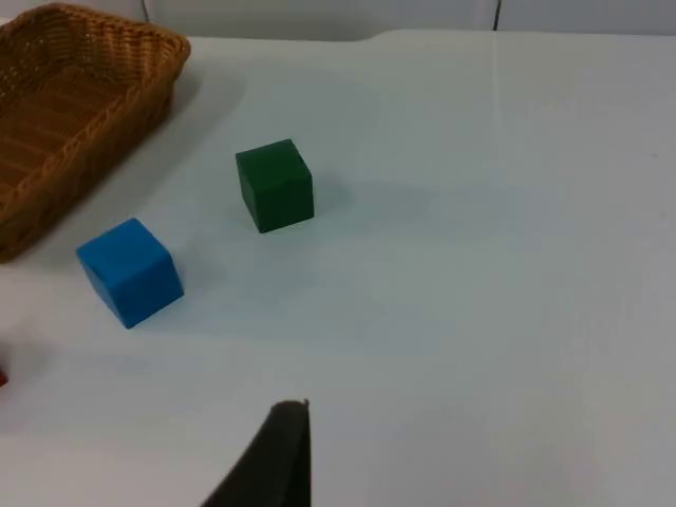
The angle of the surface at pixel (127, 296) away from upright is 0 degrees.
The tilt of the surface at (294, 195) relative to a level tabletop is 88 degrees.
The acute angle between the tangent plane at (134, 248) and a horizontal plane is 0 degrees.
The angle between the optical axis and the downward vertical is 41 degrees.
